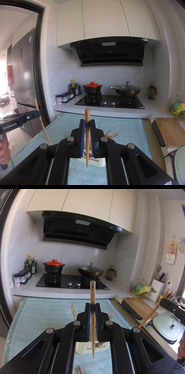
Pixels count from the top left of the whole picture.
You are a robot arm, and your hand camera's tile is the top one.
<question>How much distance separates the camera from the fridge at <24, 74>? In cm, please. Digits only.</question>
<answer>91.1</answer>
<question>Check whether pixel <33, 45> lies at a greater depth than the cream slatted utensil holder at <99, 161>. Return a boolean.</question>
<answer>True</answer>
<question>Please tell me the depth of pixel <134, 91> as seen from the camera. In cm, please. Digits only.</question>
<answer>84.0</answer>
<question>depth of pixel <106, 128>
In cm, please. Digits only.</question>
<answer>60.3</answer>
